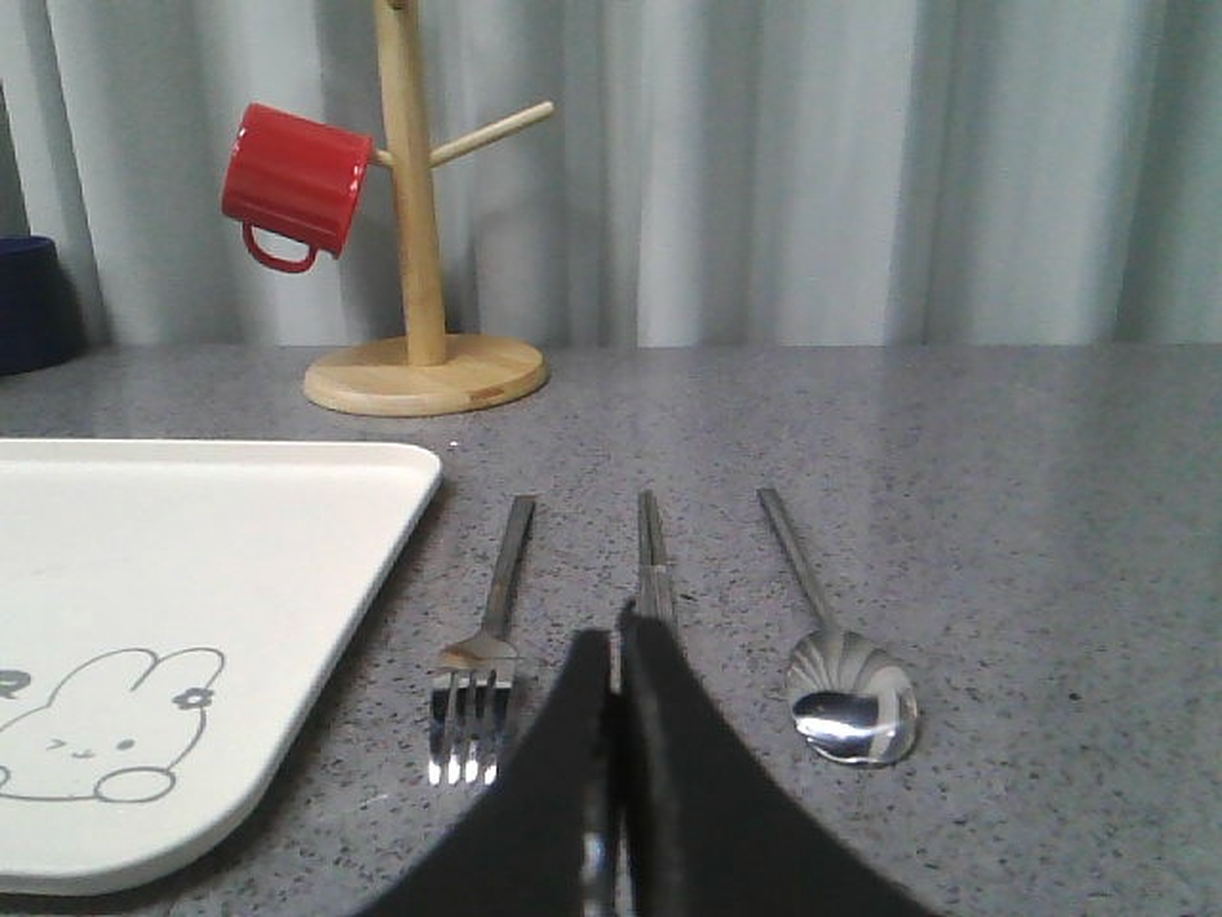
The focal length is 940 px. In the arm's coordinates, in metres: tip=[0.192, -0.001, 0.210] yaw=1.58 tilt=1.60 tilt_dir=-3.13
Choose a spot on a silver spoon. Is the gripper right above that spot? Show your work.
Silver spoon: pixel (850, 692)
Spot straight below the gripper: below the picture
Error right in the picture ≈ 0.063 m
Error up in the picture ≈ 0.136 m
Picture right, in the arm's axes = (cos(yaw), sin(yaw)) = (cos(1.58), sin(1.58)) = (-0.009, 1.000)
Picture up, in the arm's axes = (-sin(yaw), cos(yaw)) = (-1.000, -0.009)
Move = error right × picture right + error up × picture up = 0.063 × (-0.009, 1.000) + 0.136 × (-1.000, -0.009) = (-0.137, 0.062) m
New position = tip + move = (0.192, -0.001) + (-0.137, 0.062) = (0.055, 0.061) m
Length of the move = √((-0.137)² + 0.062²) = 0.150 m
Lined up (within 0.02 m)? 0.150 ≥ 0.02, so no
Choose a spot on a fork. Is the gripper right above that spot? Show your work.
Fork: pixel (472, 682)
Spot straight below the gripper: below the picture
Error right in the picture ≈ -0.045 m
Error up in the picture ≈ 0.129 m
Picture right, in the arm's axes = (cos(yaw), sin(yaw)) = (cos(1.58), sin(1.58)) = (-0.009, 1.000)
Picture up, in the arm's axes = (-sin(yaw), cos(yaw)) = (-1.000, -0.009)
Move = error right × picture right + error up × picture up = -0.045 × (-0.009, 1.000) + 0.129 × (-1.000, -0.009) = (-0.129, -0.046) m
New position = tip + move = (0.192, -0.001) + (-0.129, -0.046) = (0.063, -0.047) m
Length of the move = √((-0.129)² + (-0.046)²) = 0.137 m
Lined up (within 0.02 m)? 0.137 ≥ 0.02, so no
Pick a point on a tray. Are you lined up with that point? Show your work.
Tray: pixel (188, 581)
Spot straight below the gripper: below the picture
Error right in the picture ≈ -0.164 m
Error up in the picture ≈ 0.215 m
Picture right, in the arm's axes = (cos(yaw), sin(yaw)) = (cos(1.58), sin(1.58)) = (-0.009, 1.000)
Picture up, in the arm's axes = (-sin(yaw), cos(yaw)) = (-1.000, -0.009)
Move = error right × picture right + error up × picture up = -0.164 × (-0.009, 1.000) + 0.215 × (-1.000, -0.009) = (-0.214, -0.166) m
New position = tip + move = (0.192, -0.001) + (-0.214, -0.166) = (-0.022, -0.167) m
Length of the move = √((-0.214)² + (-0.166)²) = 0.271 m
Lined up (within 0.02 m)? 0.271 ≥ 0.02, so no
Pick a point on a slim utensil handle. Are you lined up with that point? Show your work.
Slim utensil handle: pixel (770, 497)
Spot straight below the gripper: below the picture
Error right in the picture ≈ 0.065 m
Error up in the picture ≈ 0.289 m
Picture right, in the arm's axes = (cos(yaw), sin(yaw)) = (cos(1.58), sin(1.58)) = (-0.009, 1.000)
Picture up, in the arm's axes = (-sin(yaw), cos(yaw)) = (-1.000, -0.009)
Move = error right × picture right + error up × picture up = 0.065 × (-0.009, 1.000) + 0.289 × (-1.000, -0.009) = (-0.290, 0.062) m
New position = tip + move = (0.192, -0.001) + (-0.290, 0.062) = (-0.098, 0.061) m
Length of the move = √((-0.290)² + 0.062²) = 0.297 m
Lined up (within 0.02 m)? 0.297 ≥ 0.02, so no
